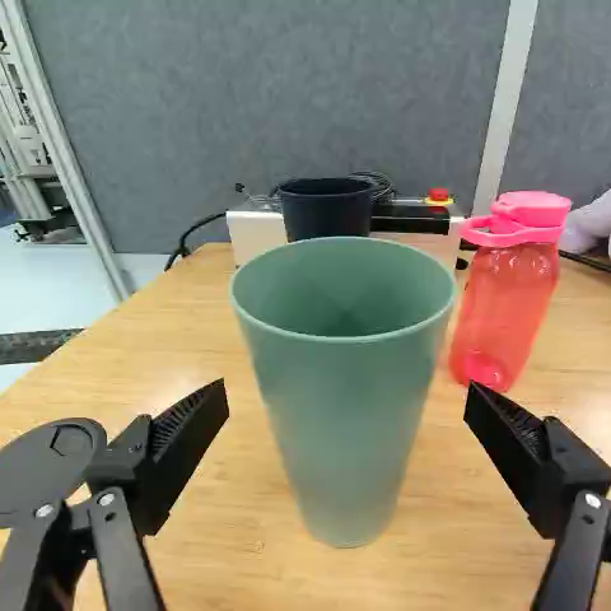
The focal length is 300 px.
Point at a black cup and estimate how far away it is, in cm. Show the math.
Pixel: (320, 206)
Edges: (283, 211), (370, 203)
Size in the image = √((370 − 283)² + (211 − 203)²) = 87 px
Physical size ≈ 7.9 cm
Depth = focal length × physical size / size in the image = 300 × 7.9 / 87 = 27.2 cm
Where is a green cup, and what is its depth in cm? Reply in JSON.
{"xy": [343, 317], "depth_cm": 17.2}
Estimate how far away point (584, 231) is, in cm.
53.4
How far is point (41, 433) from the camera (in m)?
0.251
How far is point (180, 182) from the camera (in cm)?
63.1
